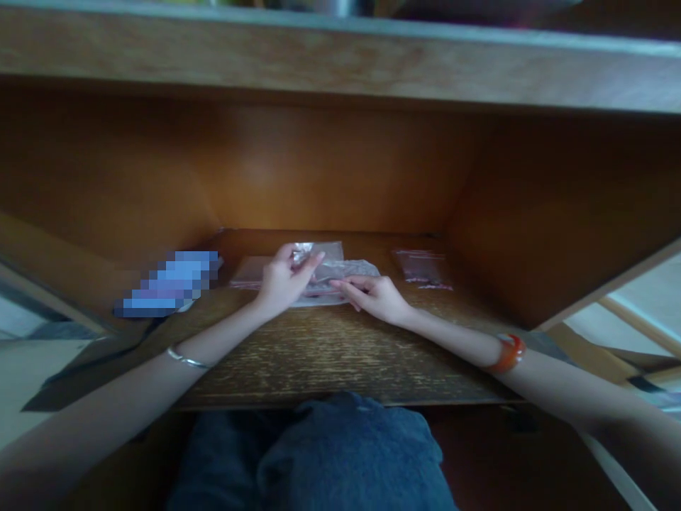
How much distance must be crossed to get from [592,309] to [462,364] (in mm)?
335

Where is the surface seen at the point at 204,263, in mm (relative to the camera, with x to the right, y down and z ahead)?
(-233, 19, 391)

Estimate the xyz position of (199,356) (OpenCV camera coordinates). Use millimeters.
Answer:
(-146, 140, 236)

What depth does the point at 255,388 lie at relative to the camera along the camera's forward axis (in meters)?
0.24

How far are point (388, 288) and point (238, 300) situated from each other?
0.23 meters

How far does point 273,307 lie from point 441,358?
22.8 cm

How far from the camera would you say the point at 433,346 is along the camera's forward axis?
297 millimetres

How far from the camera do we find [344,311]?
0.34 meters

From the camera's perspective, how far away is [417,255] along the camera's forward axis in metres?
0.45

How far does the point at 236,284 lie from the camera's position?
37.5 centimetres

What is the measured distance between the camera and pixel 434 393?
0.24m

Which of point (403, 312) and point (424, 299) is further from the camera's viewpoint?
point (424, 299)

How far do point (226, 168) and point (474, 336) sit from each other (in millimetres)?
595

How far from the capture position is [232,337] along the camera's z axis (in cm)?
25.8

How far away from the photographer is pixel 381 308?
11.34 inches

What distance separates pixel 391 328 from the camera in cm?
31.9

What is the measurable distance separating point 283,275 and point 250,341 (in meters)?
0.12

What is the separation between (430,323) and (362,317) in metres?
0.10

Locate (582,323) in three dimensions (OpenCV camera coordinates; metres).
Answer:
(0.444, 0.166, 0.410)
